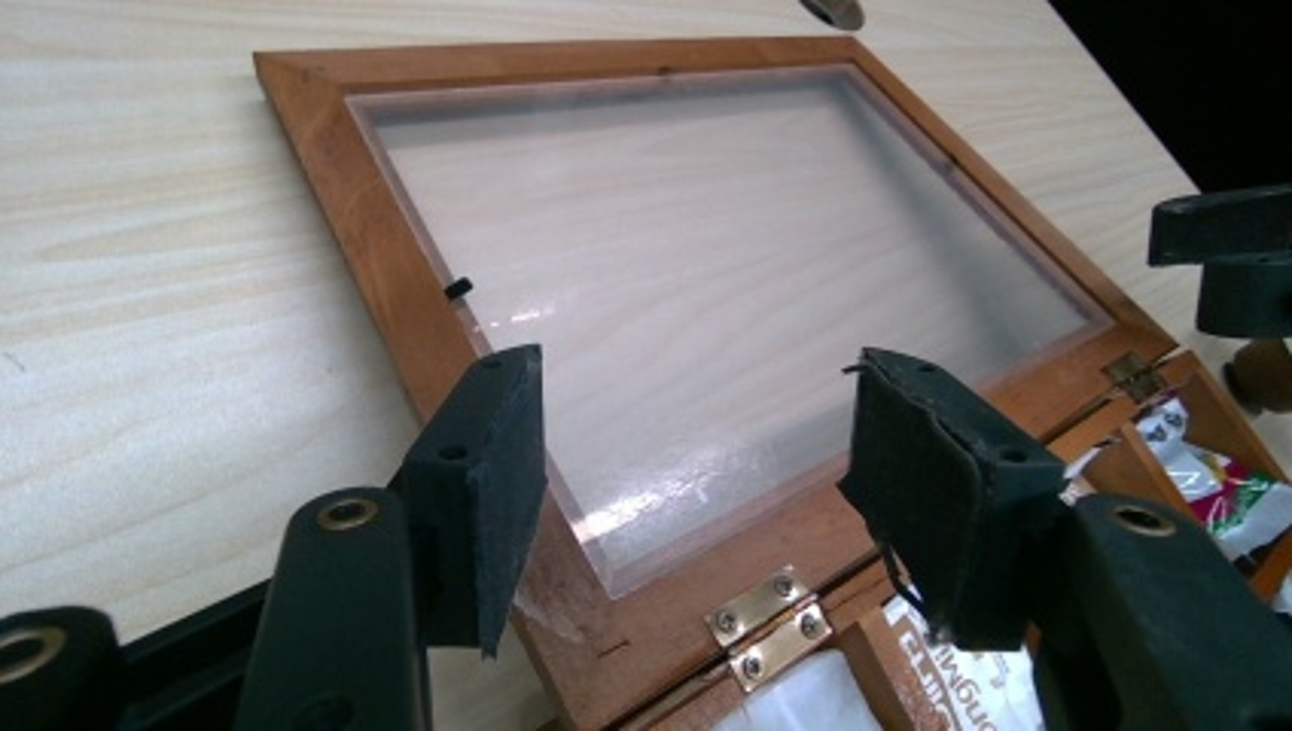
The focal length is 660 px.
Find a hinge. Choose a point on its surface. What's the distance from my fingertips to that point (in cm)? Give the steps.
Where the fingertips would meet: pixel (702, 409), depth ≈ 11.4 cm
Hinge: pixel (769, 625), depth ≈ 13.2 cm
Forward = object depth − fingertip depth = 13.2 − 11.4 = 1.8 cm
Right of the fingertips ≈ 1.5 cm
Down from the fingertips ≈ 4.5 cm
Straight-line distance = √(forward² + right² + down²) = √(1.8² + 1.5² + 4.5²) = 5.1 cm
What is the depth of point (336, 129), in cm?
17.7
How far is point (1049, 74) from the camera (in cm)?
42.8
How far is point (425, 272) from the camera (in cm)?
15.9
